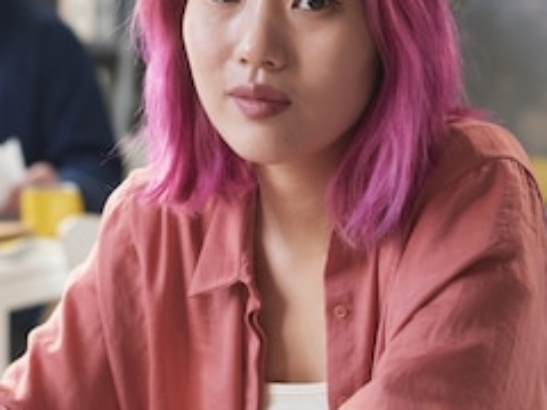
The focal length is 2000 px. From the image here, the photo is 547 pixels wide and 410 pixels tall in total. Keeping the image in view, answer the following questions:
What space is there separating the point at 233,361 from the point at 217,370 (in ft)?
0.06

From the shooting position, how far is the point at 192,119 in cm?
160

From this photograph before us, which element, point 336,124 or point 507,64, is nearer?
point 336,124

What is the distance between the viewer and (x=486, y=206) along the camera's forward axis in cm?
146

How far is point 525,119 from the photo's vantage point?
18.8 feet

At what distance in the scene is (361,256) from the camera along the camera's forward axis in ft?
4.96

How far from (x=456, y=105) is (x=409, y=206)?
0.12m

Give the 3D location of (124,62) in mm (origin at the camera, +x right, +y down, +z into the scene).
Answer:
(-432, -412, 5786)

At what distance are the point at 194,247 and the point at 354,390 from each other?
0.18 meters

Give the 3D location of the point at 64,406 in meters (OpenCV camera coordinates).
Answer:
(-0.16, 0.16, 1.58)

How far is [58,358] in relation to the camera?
1.59 m

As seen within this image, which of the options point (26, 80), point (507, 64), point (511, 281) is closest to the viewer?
point (511, 281)

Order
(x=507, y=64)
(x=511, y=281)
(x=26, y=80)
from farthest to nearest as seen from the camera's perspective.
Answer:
(x=507, y=64) > (x=26, y=80) > (x=511, y=281)

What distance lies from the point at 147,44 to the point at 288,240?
0.65 ft

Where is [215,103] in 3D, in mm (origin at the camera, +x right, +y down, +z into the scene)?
(-43, -76, 1489)

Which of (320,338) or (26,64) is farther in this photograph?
(26,64)

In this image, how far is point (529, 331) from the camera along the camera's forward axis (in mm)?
1417

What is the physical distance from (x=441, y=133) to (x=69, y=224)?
1389mm

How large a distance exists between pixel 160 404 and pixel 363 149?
0.26 meters

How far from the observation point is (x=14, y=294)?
3.04 m

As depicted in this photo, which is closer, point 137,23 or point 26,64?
point 137,23

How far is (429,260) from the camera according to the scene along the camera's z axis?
56.7 inches

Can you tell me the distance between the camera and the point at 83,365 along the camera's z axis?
5.22 feet
